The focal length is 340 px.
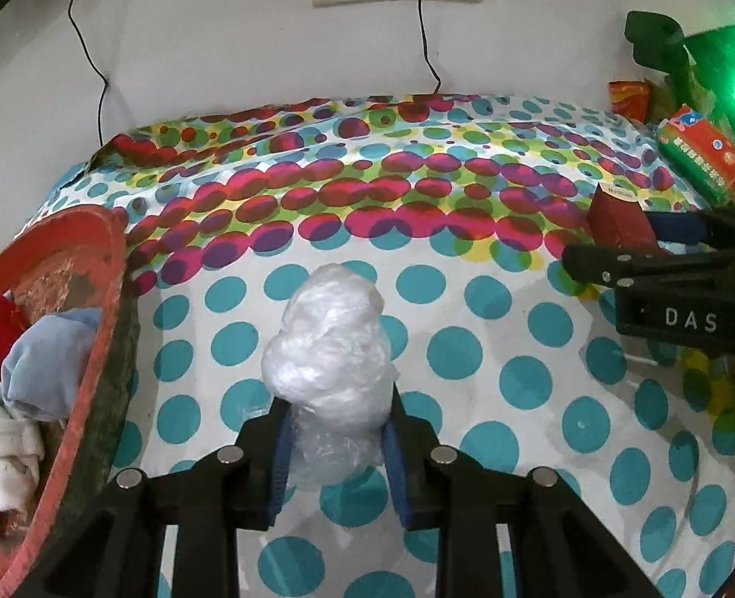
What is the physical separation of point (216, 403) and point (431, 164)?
20.5cm

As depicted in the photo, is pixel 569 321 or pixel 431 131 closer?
pixel 569 321

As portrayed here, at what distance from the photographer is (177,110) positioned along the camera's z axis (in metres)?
0.30

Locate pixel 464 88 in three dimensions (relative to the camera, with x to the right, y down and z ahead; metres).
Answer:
(0.112, -0.230, 0.310)

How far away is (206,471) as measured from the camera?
0.06m

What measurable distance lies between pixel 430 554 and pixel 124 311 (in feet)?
0.57

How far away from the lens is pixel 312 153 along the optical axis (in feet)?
0.82

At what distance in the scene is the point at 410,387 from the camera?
0.13 meters

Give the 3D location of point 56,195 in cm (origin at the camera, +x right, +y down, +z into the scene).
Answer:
(-35.1, -12.1, 25.0)

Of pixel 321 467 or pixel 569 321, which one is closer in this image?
pixel 321 467

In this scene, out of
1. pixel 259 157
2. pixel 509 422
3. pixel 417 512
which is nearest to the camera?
pixel 417 512

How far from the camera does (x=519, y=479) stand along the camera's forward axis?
0.07 m

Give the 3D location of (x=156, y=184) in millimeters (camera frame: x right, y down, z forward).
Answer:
(-197, -110, 262)

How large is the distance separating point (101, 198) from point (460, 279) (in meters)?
0.33

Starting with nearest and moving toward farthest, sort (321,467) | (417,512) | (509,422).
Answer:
(417,512), (321,467), (509,422)

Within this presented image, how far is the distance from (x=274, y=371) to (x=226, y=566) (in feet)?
0.22

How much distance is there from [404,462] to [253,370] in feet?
0.29

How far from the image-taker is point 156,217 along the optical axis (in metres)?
0.23

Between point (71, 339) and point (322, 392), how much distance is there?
137 millimetres

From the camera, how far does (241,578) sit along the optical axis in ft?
0.28

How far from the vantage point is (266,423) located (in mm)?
86

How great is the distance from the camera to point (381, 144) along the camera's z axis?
252mm

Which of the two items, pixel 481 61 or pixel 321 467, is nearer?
pixel 321 467
